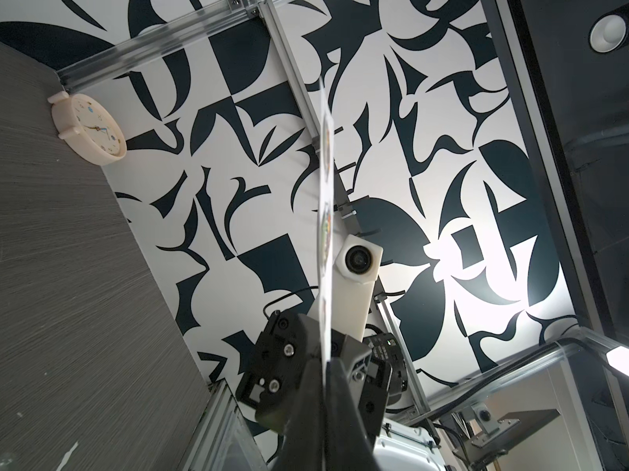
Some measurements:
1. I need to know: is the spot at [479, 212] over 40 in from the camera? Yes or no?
No.
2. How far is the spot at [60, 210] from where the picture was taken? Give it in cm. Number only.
42.0
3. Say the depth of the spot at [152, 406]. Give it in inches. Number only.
17.9
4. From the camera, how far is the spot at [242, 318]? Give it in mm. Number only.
675
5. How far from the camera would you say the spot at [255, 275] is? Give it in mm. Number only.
663
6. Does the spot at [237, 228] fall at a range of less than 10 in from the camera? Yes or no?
No.
